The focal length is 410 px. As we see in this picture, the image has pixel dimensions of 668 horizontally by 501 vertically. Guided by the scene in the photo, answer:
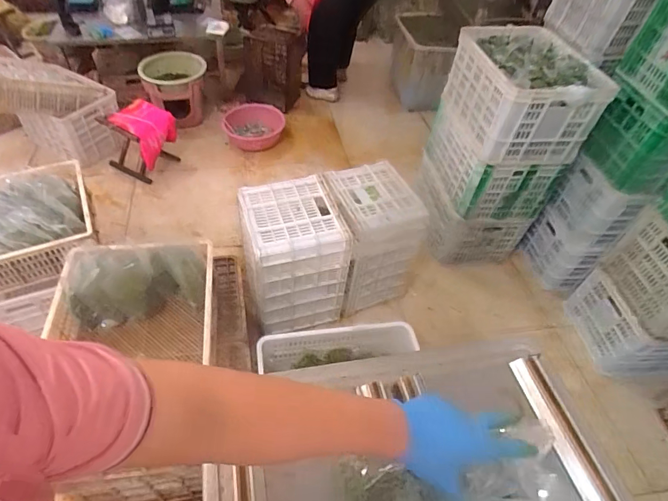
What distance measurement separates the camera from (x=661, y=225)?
1.586 meters

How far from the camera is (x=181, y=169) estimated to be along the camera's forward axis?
2627mm

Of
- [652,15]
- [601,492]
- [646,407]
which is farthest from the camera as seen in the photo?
[646,407]

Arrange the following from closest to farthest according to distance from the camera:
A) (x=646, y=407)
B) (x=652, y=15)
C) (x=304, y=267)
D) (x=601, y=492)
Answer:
(x=601, y=492) < (x=304, y=267) < (x=652, y=15) < (x=646, y=407)

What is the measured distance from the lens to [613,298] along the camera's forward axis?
1.755m

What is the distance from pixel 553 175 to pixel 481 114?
41.8 cm

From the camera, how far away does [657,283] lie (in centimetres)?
162.7

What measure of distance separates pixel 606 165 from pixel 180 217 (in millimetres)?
1976

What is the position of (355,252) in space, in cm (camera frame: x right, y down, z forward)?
(7.5, 0.9, 154.9)

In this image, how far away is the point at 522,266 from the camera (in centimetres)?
194.6

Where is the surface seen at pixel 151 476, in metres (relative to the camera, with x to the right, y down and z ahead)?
(-0.490, 0.604, 1.049)

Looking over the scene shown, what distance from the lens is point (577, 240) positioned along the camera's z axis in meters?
1.807

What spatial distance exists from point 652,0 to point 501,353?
1.534m

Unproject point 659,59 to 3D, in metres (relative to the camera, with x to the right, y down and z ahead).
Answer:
(1.082, -0.643, 1.488)

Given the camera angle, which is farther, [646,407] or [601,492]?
[646,407]

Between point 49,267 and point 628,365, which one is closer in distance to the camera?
point 49,267

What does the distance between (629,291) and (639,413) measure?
0.501 m

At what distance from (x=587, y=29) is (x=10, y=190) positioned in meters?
2.367

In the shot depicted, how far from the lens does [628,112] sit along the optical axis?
156.6 centimetres

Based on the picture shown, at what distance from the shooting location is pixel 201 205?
2.258 m

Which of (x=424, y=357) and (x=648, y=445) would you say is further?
(x=648, y=445)

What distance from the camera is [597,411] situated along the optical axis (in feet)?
5.665

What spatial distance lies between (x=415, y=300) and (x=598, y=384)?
78.4 centimetres
